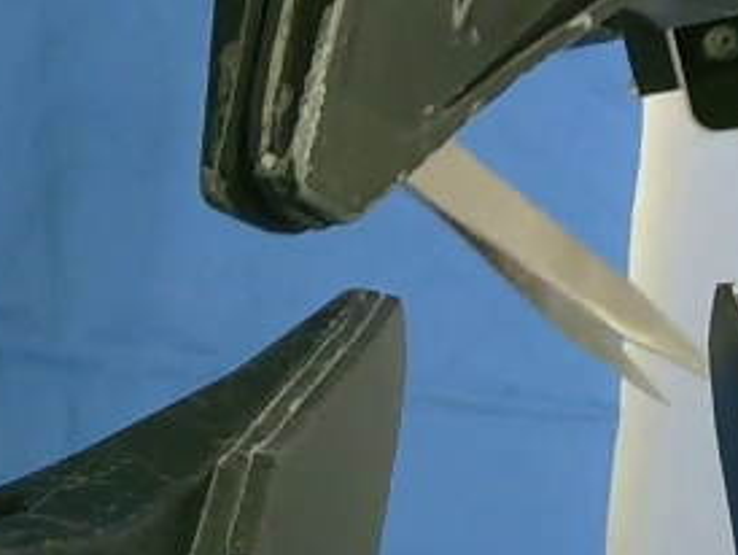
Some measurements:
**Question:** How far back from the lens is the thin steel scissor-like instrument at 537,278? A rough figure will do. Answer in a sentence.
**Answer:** From the viewpoint of this photo, the thin steel scissor-like instrument at 537,278 is 16 centimetres away.

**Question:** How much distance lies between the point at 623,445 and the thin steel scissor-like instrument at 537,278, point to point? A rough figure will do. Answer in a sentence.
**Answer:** distance from the point at 623,445 to the thin steel scissor-like instrument at 537,278 is roughly 63 centimetres

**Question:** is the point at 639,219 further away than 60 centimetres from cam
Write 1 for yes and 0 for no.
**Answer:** 1

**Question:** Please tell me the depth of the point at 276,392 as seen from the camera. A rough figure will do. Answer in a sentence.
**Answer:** The point at 276,392 appears at a camera distance of 11 centimetres.

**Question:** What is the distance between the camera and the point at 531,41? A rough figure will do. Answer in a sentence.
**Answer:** Looking through the camera, the point at 531,41 is about 14 centimetres away.

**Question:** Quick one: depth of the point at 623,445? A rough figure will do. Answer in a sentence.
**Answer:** Measured from the camera, the point at 623,445 is 76 centimetres away.

